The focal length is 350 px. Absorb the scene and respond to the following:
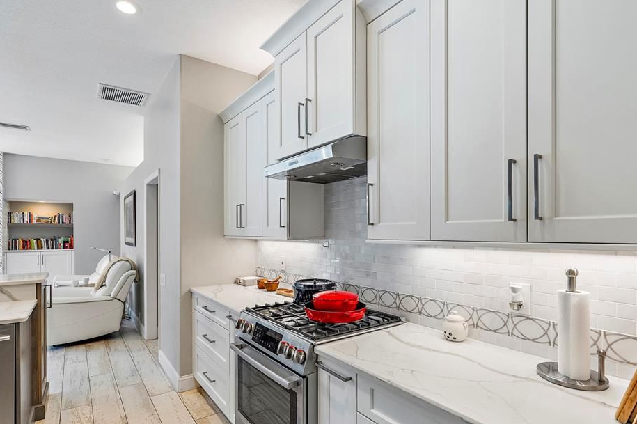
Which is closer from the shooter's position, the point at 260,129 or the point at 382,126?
the point at 382,126

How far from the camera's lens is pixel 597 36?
0.99 metres

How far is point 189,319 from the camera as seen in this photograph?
3053 mm

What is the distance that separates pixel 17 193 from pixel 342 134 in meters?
7.95

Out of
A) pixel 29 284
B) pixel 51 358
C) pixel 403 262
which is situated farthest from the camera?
pixel 51 358

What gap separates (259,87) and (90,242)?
695 cm

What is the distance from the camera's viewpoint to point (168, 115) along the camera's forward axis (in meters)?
3.46

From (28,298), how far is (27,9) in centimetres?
205

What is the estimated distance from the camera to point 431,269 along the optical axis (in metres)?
1.79

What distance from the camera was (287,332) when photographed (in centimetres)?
171

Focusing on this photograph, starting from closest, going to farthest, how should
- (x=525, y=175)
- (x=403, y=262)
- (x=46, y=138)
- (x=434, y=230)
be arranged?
(x=525, y=175) < (x=434, y=230) < (x=403, y=262) < (x=46, y=138)

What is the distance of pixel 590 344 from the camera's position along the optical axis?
1.18 m

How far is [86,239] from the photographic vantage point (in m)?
7.66

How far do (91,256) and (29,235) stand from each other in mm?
1240

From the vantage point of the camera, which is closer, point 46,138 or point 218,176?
point 218,176

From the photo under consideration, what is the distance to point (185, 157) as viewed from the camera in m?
3.09

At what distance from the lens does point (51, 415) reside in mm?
2728

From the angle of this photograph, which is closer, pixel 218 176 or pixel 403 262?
pixel 403 262

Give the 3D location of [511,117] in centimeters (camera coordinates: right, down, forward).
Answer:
(64, -32, 117)

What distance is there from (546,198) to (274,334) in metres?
1.35

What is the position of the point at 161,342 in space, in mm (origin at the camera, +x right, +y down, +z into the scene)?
(-1596, 1331, 3574)

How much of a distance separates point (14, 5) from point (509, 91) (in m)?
3.18

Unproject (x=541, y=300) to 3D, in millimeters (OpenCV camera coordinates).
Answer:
(883, 351, 1363)
